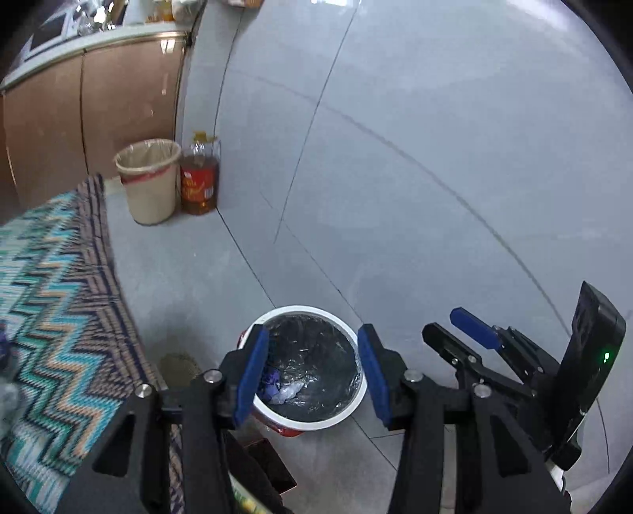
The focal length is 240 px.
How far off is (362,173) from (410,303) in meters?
0.22

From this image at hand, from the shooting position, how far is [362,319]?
466 millimetres

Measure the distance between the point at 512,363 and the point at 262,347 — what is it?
0.21 m

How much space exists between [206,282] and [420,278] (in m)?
0.67

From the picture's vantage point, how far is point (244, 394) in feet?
0.25

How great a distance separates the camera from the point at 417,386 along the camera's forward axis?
0.232 feet

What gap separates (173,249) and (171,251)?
1.2 cm

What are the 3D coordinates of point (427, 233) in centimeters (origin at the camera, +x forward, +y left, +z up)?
(31.3, -15.9, 4.5)

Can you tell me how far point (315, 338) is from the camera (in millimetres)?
525

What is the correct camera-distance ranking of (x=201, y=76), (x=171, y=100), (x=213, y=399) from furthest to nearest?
(x=171, y=100)
(x=201, y=76)
(x=213, y=399)

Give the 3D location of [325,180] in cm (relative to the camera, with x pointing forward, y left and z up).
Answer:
(44.2, -2.2, 16.1)

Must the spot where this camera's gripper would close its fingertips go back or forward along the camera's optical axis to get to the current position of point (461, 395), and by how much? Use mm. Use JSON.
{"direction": "back", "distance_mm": 63}

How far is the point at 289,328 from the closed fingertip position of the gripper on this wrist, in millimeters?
392

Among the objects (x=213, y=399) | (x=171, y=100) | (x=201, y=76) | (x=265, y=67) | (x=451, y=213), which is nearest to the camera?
(x=213, y=399)

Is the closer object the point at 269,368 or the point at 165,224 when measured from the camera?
the point at 269,368

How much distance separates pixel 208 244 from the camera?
865mm

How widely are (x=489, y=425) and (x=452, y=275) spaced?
28.4 cm

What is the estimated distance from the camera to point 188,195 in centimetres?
86.4

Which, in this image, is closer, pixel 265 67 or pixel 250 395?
pixel 250 395

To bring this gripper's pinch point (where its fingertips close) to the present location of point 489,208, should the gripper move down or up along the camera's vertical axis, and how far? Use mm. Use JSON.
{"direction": "up", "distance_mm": 104}

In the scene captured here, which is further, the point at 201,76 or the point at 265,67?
the point at 201,76

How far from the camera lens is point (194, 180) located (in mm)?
816

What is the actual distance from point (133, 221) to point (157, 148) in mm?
321

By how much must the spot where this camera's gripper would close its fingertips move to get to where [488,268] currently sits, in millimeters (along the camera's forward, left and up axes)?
(120, -222, 32)

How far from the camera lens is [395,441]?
0.51 m

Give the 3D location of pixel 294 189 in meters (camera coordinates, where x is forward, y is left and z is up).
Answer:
(0.523, 0.042, 0.169)

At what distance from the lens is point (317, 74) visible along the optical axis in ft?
1.19
